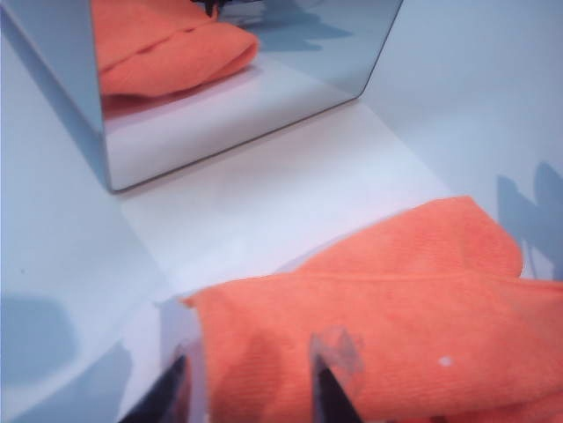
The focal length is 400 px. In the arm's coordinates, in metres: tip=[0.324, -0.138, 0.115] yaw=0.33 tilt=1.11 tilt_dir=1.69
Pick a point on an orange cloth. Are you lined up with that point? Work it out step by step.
Orange cloth: at (159, 48)
Going straight down, the gripper lands at: (180, 409)
Error right in the image ~ -0.040 m
Error up in the image ~ 0.107 m
Image right, in the arm's axes = (cos(yaw), sin(yaw)) = (cos(0.33), sin(0.33)) = (0.946, 0.324)
Image up, in the arm's axes = (-sin(yaw), cos(yaw)) = (-0.324, 0.946)
Move = error right * image right + error up * image up = -0.040 * (0.946, 0.324) + 0.107 * (-0.324, 0.946) = (-0.073, 0.088) m
Goal = tip + move = (0.324, -0.138) + (-0.073, 0.088) = (0.251, -0.050) m
Length of the move = sqrt((-0.073)**2 + 0.088**2) = 0.114 m
Lined up (within 0.02 m)? 0.114 >= 0.02, so no
